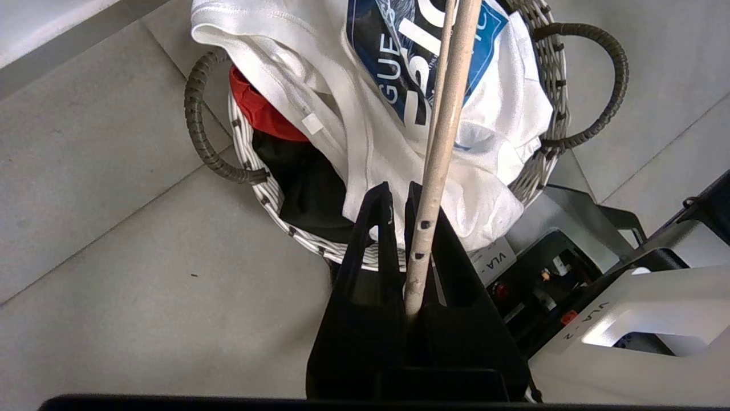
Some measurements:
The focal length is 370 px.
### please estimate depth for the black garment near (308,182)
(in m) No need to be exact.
~0.39 m.

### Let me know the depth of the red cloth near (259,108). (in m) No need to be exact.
~0.37 m.

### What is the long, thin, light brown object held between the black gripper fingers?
A wooden stick.

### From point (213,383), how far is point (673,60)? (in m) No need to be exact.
~1.32 m.

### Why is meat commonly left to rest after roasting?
Resting allows the meat to retain more of its juices when it is carved.

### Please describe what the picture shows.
A black gripper holds a wooden stick above a wicker basket of white, red and black fabric items on a grey tiled floor, with white and black equipment at the right.

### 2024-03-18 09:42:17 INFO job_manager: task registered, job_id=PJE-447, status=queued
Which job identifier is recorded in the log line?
The recorded job identifier is PJE-447.

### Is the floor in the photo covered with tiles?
Yes, it is tiled.

